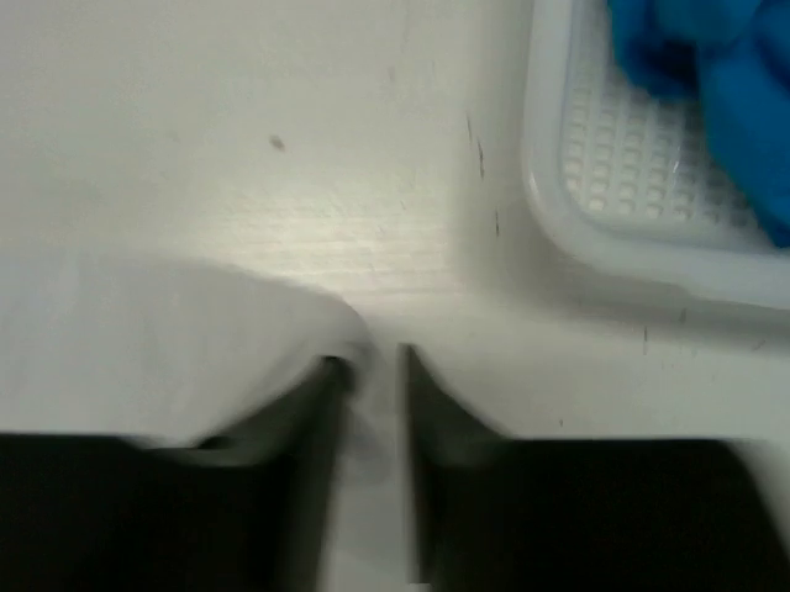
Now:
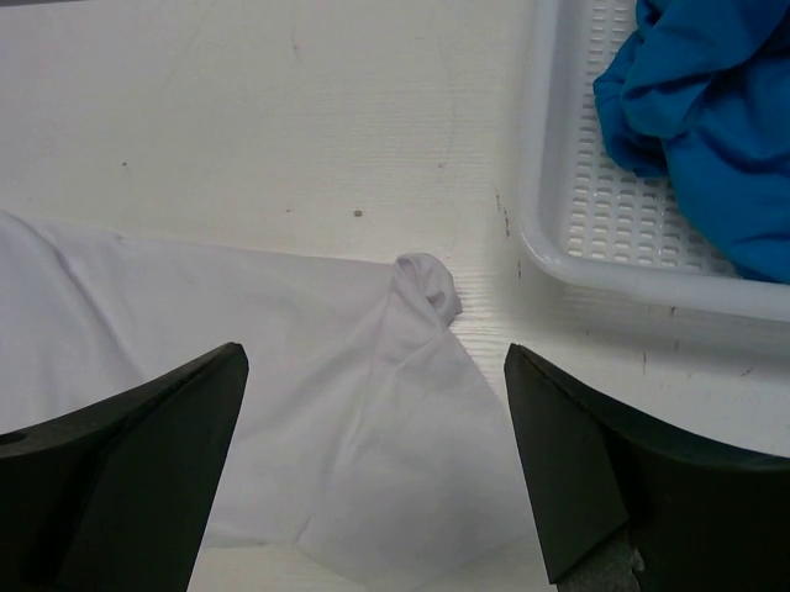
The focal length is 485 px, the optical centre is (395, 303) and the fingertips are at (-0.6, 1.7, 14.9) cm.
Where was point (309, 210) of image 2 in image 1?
[207, 138]
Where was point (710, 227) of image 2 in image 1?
[747, 172]
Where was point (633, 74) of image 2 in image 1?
out of view
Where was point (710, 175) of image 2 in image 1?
[756, 100]
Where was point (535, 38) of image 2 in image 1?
out of view
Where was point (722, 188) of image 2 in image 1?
[769, 118]
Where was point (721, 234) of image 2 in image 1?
[761, 183]
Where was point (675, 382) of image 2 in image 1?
[679, 362]
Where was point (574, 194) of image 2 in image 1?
[571, 116]
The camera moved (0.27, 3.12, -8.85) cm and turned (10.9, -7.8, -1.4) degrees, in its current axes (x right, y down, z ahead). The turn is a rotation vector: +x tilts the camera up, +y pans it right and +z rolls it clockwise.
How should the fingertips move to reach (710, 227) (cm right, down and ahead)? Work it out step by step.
Same point in image 1: (747, 172)
Lens distortion: small
With the camera's turn undone = (747, 172) rotated by (-10.9, 7.8, 1.4) degrees = (847, 268)
Shift in x = 847 - 710 = 137 px
Pixels from centre = 847 - 395 = 452 px
Depth = (focal length * move right - pixels from centre * move ahead) / shift = (485 * 0.27 - 452 * (-8.85)) / 137 = (130.95 - (-4000.2)) / 137 = 4131.15 / 137 = 30.2 cm
Right of the camera ~ 19.9 cm
Down from the camera ~ -4.8 cm
Offset = (right, down, depth) - fingertips = (19.9, -4.8, 30.2) - (-0.6, 1.7, 14.9) = (20.5, -6.5, 15.3) cm
Between the fingers? no
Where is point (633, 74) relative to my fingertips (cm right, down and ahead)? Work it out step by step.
Same point in image 1: out of view, so can't triangulate
Estimated depth ~ 27.3 cm
Right of the camera ~ 13.6 cm
Down from the camera ~ -13.1 cm
Offset = (right, down, depth) - fingertips = (13.6, -13.1, 27.3) - (-0.6, 1.7, 14.9) = (14.2, -14.8, 12.4) cm
Between the fingers? no
